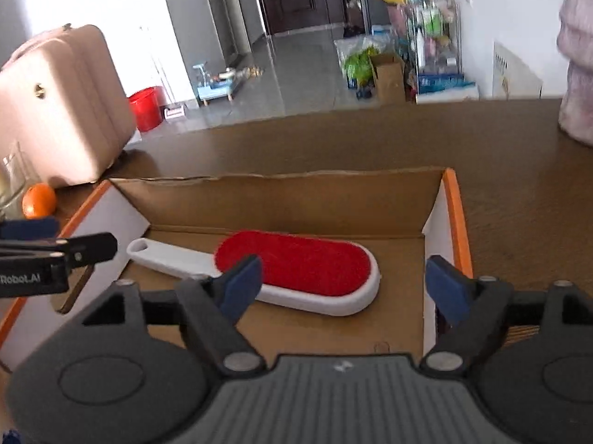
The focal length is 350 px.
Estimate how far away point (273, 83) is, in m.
2.925
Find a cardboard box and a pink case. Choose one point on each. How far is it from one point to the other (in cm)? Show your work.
Cardboard box: at (386, 65), depth ≈ 202.5 cm
Pink case: at (56, 99), depth ≈ 33.3 cm
Difference in the image plane ≈ 86.8 cm
Depth difference = 202.5 − 33.3 = 169.2 cm
Straight-line distance = √(difference in the image plane² + depth difference²) = √(86.8² + 169.2²) = 190.2 cm
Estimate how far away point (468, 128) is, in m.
0.400
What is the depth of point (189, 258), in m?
0.262
